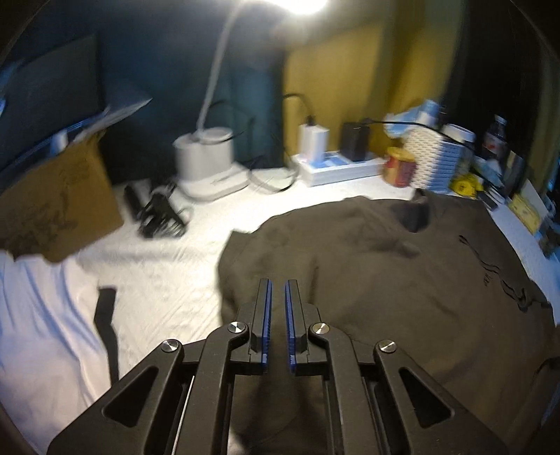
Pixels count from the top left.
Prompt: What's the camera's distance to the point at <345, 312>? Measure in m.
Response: approximately 0.161 meters

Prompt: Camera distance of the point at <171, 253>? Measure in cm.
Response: approximately 20.5 centimeters

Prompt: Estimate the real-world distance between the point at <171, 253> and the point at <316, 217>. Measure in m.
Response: approximately 0.168 meters

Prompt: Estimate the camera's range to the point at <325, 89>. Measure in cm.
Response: approximately 28.5 centimeters

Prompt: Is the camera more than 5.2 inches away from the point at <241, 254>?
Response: yes

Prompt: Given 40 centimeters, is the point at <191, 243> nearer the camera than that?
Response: yes

